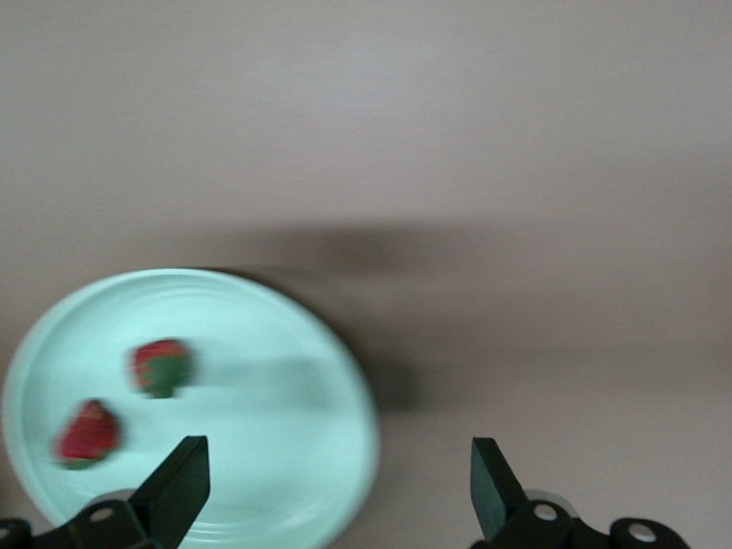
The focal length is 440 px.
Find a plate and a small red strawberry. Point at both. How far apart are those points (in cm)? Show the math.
Plate: pixel (278, 397), depth ≈ 26.3 cm
Small red strawberry: pixel (89, 437), depth ≈ 24.9 cm
Gap in the image plane ≈ 10.6 cm
Depth gap = 26.3 - 24.9 = 1.4 cm
Straight-line distance = √(gap in the image plane² + depth gap²) = √(10.6² + 1.4²) = 10.7 cm
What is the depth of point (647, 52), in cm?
22.1
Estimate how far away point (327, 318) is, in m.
0.26
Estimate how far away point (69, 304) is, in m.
0.23
